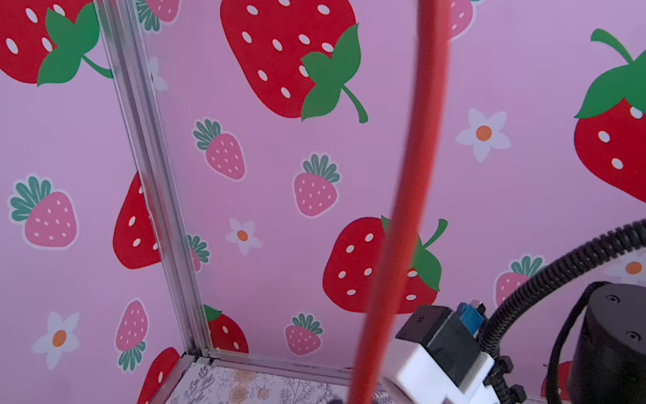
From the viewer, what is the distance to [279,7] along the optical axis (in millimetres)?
504

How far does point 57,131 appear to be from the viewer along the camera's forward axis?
0.520m

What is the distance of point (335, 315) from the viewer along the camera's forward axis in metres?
0.695

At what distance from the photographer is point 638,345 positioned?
0.631 feet

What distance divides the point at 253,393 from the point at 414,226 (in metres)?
0.674

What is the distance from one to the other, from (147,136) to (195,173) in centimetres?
8.2

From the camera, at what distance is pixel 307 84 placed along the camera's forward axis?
536 mm

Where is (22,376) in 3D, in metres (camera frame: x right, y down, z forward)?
(-0.332, 0.179, 0.507)

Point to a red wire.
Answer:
(433,44)

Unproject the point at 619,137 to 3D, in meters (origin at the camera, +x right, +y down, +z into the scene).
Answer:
(0.341, -0.069, 0.452)

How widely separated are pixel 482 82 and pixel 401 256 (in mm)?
462

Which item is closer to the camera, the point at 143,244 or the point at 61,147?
the point at 61,147

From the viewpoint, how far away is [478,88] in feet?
1.556

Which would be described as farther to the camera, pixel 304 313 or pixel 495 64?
pixel 304 313

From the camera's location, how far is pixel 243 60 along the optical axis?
0.549 metres

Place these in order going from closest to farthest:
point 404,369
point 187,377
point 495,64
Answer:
point 404,369 → point 495,64 → point 187,377

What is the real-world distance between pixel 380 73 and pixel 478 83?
0.380ft

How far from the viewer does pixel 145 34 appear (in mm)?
577
